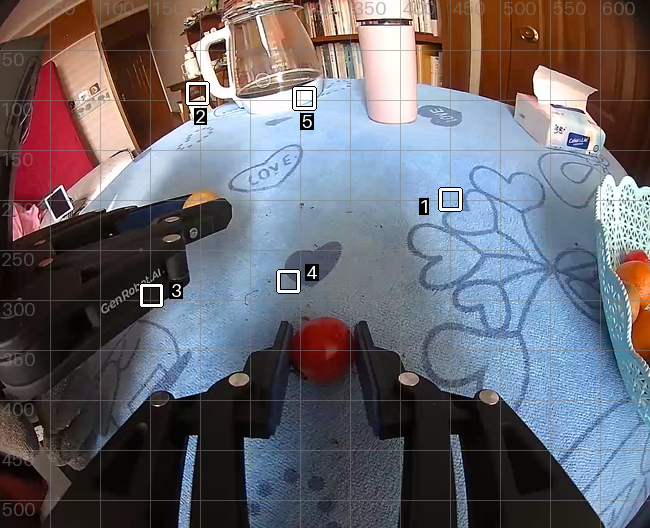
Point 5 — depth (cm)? 36.2 centimeters
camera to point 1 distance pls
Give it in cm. 18.0 centimeters
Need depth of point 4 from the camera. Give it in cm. 15.7 centimeters
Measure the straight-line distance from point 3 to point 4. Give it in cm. 9.0 centimeters
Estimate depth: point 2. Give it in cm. 239.5 centimeters
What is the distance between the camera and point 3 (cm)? 7.3 centimeters
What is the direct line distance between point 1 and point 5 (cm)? 30.7 centimeters
